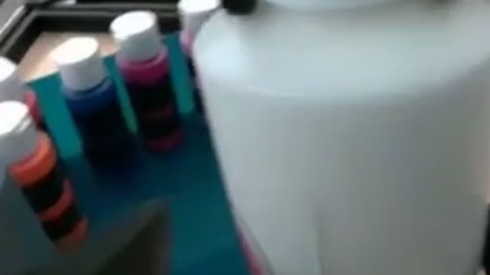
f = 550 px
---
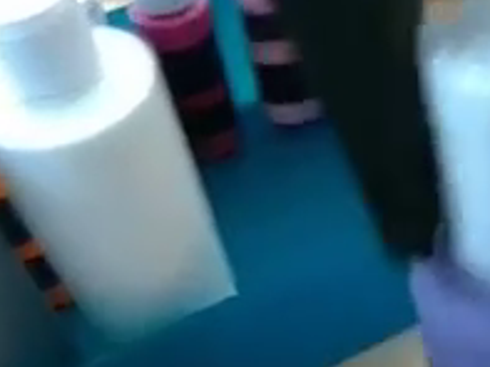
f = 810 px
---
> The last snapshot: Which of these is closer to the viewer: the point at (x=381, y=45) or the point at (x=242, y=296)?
point at (x=381, y=45)
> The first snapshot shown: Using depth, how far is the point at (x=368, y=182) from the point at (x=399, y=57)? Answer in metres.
0.018
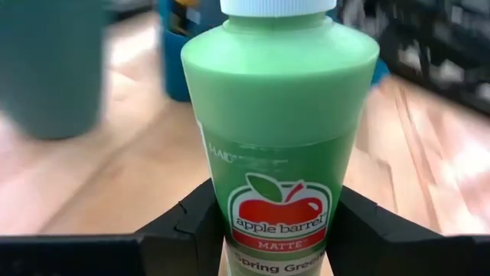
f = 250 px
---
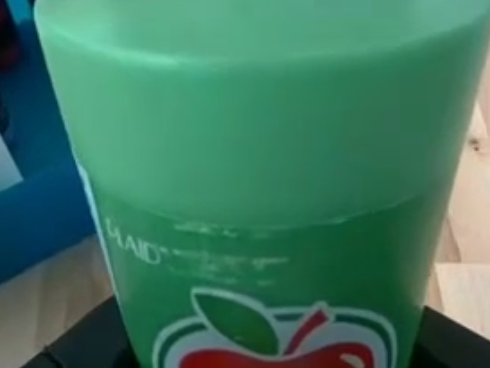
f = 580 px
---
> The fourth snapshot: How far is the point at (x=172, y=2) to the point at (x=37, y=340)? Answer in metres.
0.240
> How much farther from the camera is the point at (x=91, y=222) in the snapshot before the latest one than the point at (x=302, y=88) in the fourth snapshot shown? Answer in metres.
0.093
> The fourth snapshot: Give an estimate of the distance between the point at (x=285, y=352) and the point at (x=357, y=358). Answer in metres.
0.009
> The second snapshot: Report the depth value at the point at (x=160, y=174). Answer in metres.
0.236
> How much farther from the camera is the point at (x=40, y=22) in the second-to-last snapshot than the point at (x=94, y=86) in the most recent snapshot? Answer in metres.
0.059
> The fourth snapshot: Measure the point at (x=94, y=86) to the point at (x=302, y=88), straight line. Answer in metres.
0.019
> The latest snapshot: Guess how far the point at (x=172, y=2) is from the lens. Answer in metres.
0.051
